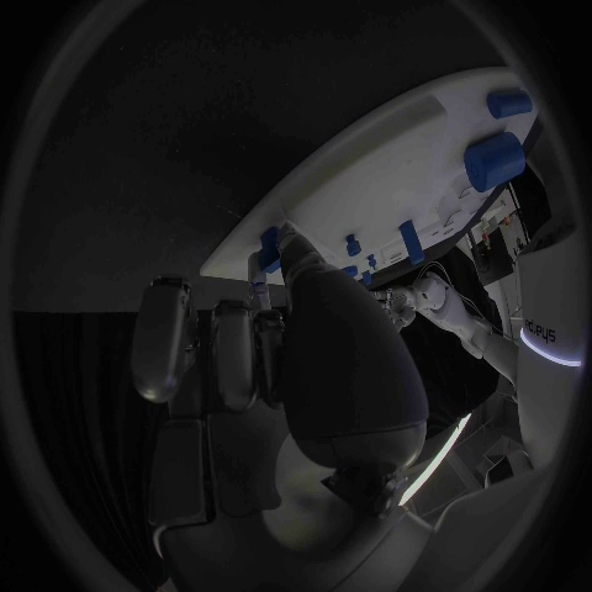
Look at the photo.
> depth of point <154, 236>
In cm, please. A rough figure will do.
10 cm
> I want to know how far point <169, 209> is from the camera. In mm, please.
87 mm
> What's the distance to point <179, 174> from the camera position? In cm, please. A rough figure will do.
7 cm
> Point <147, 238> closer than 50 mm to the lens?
No
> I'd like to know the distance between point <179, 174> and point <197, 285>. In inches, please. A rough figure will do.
6 in
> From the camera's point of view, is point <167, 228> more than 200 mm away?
No
